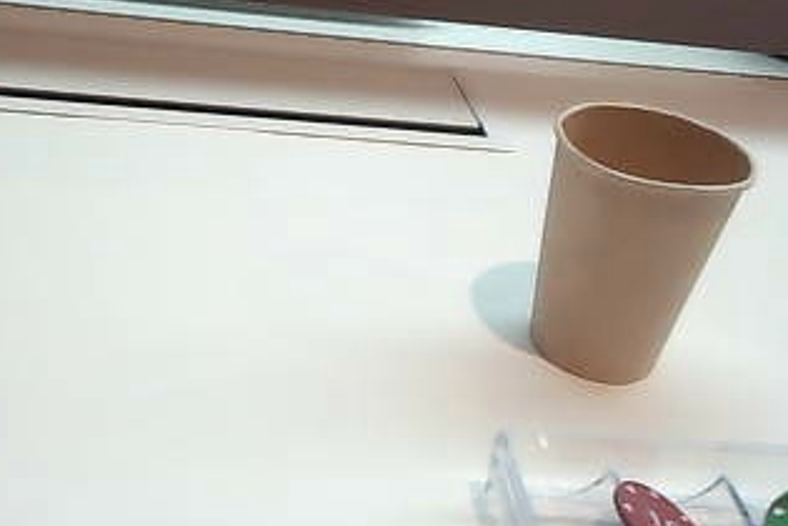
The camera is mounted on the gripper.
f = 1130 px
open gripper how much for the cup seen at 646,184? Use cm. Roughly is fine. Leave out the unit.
6
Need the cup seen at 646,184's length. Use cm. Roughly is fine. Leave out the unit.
11
